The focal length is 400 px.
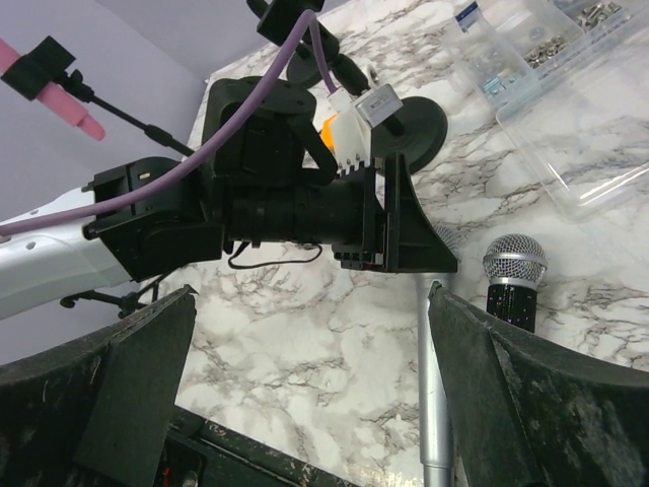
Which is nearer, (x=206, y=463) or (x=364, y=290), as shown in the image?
(x=364, y=290)

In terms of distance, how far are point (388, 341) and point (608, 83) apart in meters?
0.329

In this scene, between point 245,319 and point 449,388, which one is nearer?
point 449,388

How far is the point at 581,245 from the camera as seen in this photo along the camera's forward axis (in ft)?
1.122

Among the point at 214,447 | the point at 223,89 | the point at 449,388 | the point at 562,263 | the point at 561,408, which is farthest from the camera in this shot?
the point at 214,447

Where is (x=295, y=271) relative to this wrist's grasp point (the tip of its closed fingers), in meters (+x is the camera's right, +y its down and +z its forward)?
(-0.037, 0.015, 0.397)

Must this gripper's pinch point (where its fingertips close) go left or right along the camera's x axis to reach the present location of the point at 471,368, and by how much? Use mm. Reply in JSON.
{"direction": "right", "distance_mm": 42}

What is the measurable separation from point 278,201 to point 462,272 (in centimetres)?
20.9

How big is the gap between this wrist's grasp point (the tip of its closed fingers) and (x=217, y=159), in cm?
15.1

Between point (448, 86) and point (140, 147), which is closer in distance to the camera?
point (448, 86)

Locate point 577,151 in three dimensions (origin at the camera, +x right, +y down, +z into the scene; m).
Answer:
(0.235, -0.088, 0.371)

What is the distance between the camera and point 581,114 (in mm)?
380

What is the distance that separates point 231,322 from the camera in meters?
0.593

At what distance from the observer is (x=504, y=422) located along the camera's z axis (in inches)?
3.24

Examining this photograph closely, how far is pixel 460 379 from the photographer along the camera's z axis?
10.8 cm

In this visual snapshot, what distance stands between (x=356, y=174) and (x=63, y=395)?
286 mm

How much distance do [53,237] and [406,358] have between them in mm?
322

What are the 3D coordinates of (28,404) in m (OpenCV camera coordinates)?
(-0.048, 0.025, 0.063)

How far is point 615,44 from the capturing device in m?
0.379

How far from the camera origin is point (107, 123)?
812 mm

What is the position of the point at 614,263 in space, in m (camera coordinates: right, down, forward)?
(0.235, 0.014, 0.323)

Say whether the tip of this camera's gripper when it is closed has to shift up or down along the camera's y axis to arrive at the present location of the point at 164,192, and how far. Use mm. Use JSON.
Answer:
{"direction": "up", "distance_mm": 55}

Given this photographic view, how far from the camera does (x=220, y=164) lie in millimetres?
264

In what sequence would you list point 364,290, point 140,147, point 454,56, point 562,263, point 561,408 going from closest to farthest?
point 561,408 → point 562,263 → point 364,290 → point 454,56 → point 140,147

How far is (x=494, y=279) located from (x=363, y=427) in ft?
0.667

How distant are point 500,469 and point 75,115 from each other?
655 millimetres

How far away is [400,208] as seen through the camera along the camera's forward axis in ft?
1.095
